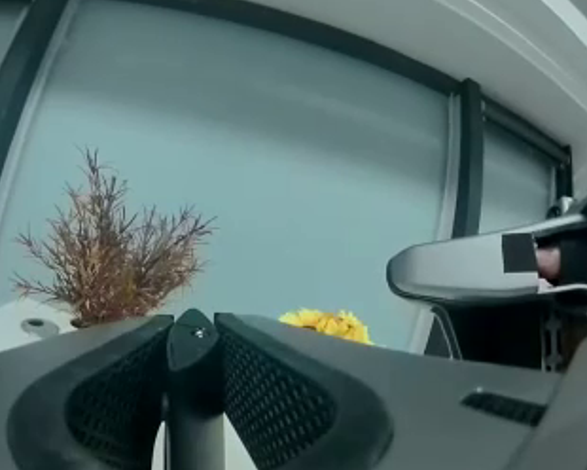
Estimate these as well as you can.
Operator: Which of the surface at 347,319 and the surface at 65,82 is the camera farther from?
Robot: surface at 65,82
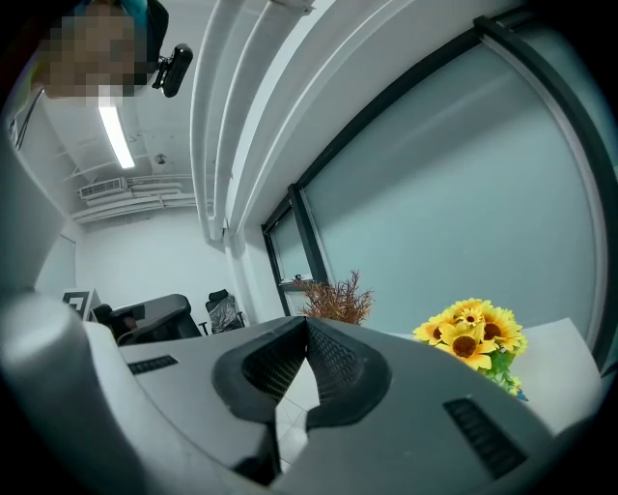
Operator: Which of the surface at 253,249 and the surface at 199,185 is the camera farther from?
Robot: surface at 253,249
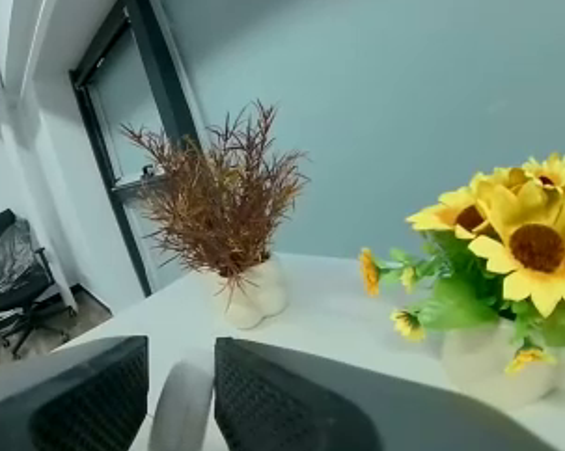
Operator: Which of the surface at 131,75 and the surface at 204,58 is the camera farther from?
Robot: surface at 131,75
